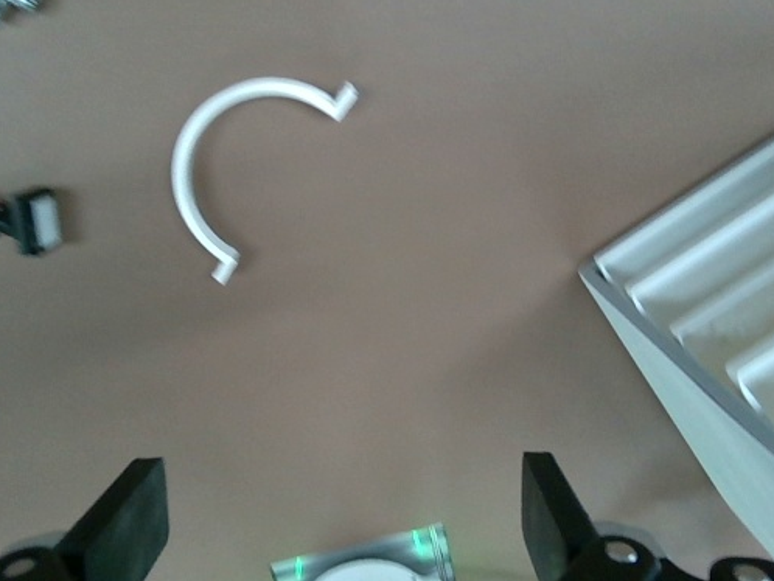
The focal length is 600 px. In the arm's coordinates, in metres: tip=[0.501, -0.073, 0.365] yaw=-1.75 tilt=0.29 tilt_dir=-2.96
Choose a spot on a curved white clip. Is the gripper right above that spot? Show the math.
Curved white clip: pixel (254, 89)
Going straight down, the gripper lands at: (326, 161)
Gap right in the picture ≈ -0.054 m
Gap up in the picture ≈ 0.062 m
Picture right, in the arm's axes = (cos(yaw), sin(yaw)) = (cos(-1.75), sin(-1.75)) = (-0.178, -0.984)
Picture up, in the arm's axes = (-sin(yaw), cos(yaw)) = (0.984, -0.178)
Move = gap right × picture right + gap up × picture up = -0.054 × (-0.178, -0.984) + 0.062 × (0.984, -0.178) = (0.071, 0.042) m
New position = tip + move = (0.501, -0.073) + (0.071, 0.042) = (0.572, -0.031) m
Length of the move = √(0.071² + 0.042²) = 0.082 m
Lined up (within 0.02 m)? 0.082 ≥ 0.02, so no
